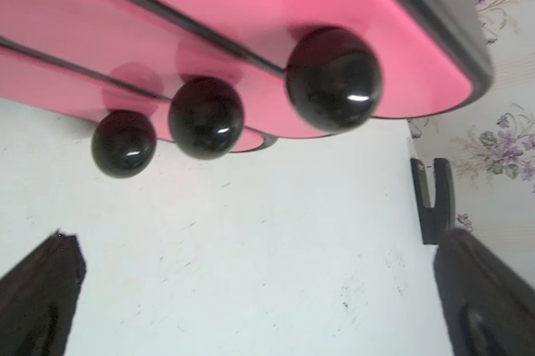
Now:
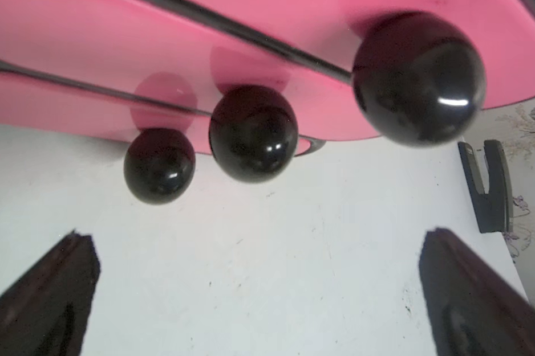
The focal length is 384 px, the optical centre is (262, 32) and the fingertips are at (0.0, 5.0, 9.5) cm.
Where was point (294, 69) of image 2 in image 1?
[245, 66]
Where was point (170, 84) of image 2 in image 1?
[139, 72]
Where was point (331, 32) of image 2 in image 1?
[272, 35]
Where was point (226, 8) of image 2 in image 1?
[190, 10]
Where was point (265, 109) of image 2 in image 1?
[217, 98]
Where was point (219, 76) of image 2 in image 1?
[182, 67]
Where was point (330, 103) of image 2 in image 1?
[274, 99]
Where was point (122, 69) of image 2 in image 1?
[100, 54]
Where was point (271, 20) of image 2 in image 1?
[226, 23]
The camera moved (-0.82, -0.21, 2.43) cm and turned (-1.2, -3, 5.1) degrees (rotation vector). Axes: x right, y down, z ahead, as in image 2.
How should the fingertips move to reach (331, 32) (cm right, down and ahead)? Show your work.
Same point in image 1: (272, 35)
Lens distortion: small
Corrected for the turn = (272, 35) rotated by (1.2, 3, -5.1) degrees = (292, 25)
Parallax in x = 292 - 331 = -39 px
Pixels from centre = 292 - 262 = 30 px
Depth = (focal length × move right - pixels from centre × move ahead) / parallax = (384 × (-0.82) - 30 × 2.43) / (-39) = (-314.88 - 72.9) / (-39) = -387.78 / (-39) = 9.9 cm
Right of the camera = (x - centre x) × depth / focal length = (331 - 262) × 9.9 / 384 = 1.8 cm
Down from the camera = (y - centre y) × depth / focal length = (32 - 32) × 9.9 / 384 = 0.0 cm
Offset = (right, down, depth) - fingertips = (1.8, 0.0, 9.9) - (0.0, 5.0, 9.5) = (1.8, -5.0, 0.4) cm
Between the fingers? no
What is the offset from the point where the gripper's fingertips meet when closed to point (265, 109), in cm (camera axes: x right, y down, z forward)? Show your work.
Same point in image 1: (217, 98)
Lens distortion: small
Corrected for the turn = (217, 98) rotated by (1.2, 3, -5.1) degrees = (243, 92)
Parallax in x = 243 - 265 = -22 px
Pixels from centre = 243 - 262 = -19 px
Depth = (focal length × move right - pixels from centre × move ahead) / parallax = (384 × (-0.82) - (-19) × 2.43) / (-22) = (-314.88 - (-46.17)) / (-22) = -268.71 / (-22) = 12.2 cm
Right of the camera = (x - centre x) × depth / focal length = (265 - 262) × 12.2 / 384 = 0.1 cm
Down from the camera = (y - centre y) × depth / focal length = (109 - 32) × 12.2 / 384 = 2.4 cm
Offset = (right, down, depth) - fingertips = (0.1, 2.4, 12.2) - (0.0, 5.0, 9.5) = (0.1, -2.6, 2.7) cm
Between the fingers? no
